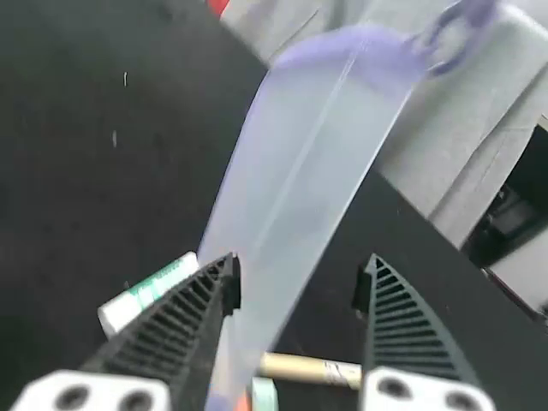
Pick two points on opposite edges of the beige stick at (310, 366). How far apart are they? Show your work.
Real span ≈ 1.7 cm
Endpoints: (309, 381), (312, 358)
Span in the image = √((312 − 309)² + (381 − 358)²) = 23 px
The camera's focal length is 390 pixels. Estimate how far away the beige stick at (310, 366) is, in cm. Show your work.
Distance = focal length × real span / span in the image = 390 × 1.7 / 23 = 28.8 cm
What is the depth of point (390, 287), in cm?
11.2
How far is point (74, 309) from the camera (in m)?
0.256
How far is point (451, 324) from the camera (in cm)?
38.1
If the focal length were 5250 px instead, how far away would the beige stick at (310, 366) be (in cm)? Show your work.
Distance = focal length × real span / span in the image = 5250 × 1.7 / 23 = 388.0 cm
